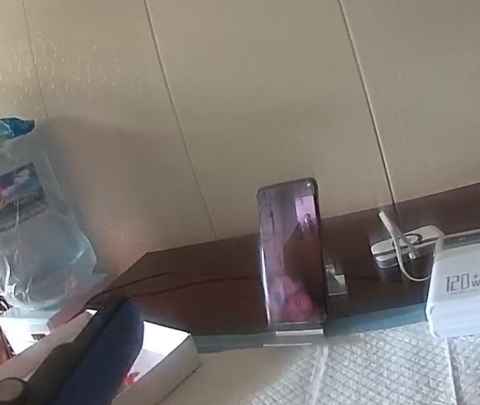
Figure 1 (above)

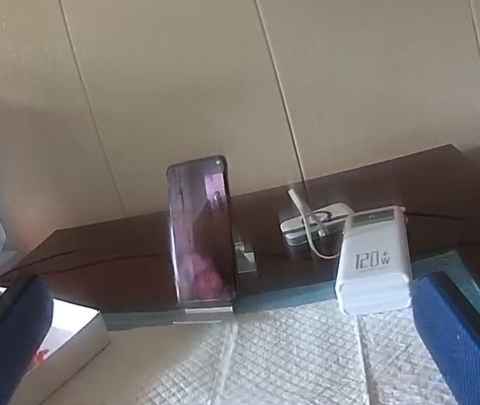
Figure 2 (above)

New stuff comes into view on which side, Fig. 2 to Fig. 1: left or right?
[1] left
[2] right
1
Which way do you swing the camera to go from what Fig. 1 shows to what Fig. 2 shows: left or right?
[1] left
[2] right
2
